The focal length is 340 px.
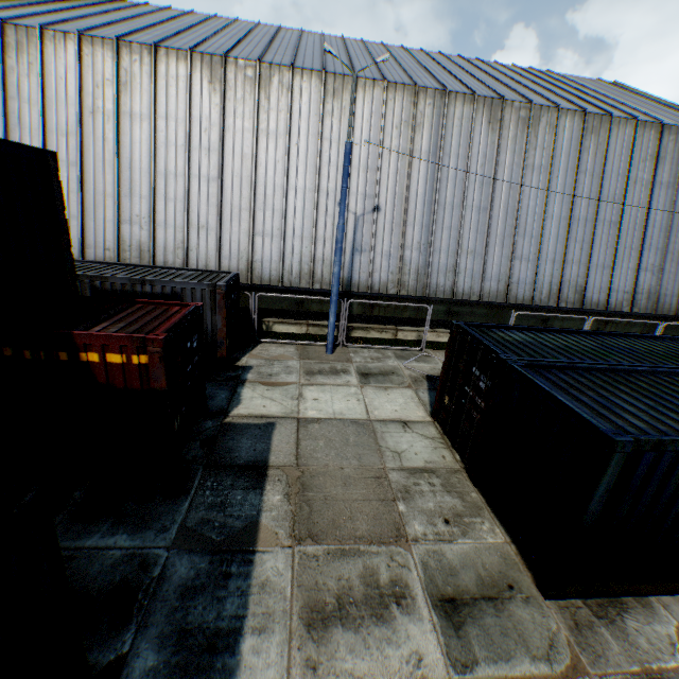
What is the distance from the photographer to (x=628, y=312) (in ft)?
60.1

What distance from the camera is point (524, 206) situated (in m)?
17.1

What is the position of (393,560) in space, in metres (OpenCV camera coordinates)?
(0.91, 3.74, 5.75)

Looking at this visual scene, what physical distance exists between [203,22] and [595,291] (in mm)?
27438

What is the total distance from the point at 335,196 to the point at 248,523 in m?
14.2

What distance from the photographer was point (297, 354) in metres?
13.7

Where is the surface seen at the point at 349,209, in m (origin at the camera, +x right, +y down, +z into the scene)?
(0.48, -6.18, 16.16)

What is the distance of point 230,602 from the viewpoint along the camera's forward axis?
4.91 meters

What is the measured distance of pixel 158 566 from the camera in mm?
5289

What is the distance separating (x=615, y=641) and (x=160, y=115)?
20.8 metres

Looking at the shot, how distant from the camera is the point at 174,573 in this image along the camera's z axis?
521 cm

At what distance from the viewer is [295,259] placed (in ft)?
53.0

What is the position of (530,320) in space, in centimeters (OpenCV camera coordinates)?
(1021, -99, 1809)

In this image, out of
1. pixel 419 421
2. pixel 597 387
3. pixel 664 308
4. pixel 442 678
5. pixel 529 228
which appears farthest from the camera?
pixel 664 308

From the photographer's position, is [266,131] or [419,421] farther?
[266,131]

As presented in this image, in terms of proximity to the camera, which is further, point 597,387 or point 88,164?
point 88,164

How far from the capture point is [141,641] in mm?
4371

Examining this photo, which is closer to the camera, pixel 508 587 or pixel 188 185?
pixel 508 587

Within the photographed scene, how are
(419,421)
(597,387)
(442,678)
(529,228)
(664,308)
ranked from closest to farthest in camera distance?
(442,678)
(597,387)
(419,421)
(529,228)
(664,308)

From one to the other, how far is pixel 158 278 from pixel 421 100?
14261 mm

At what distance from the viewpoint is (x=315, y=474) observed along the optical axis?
294 inches

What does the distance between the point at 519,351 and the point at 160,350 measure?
294 inches

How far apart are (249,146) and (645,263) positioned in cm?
2121
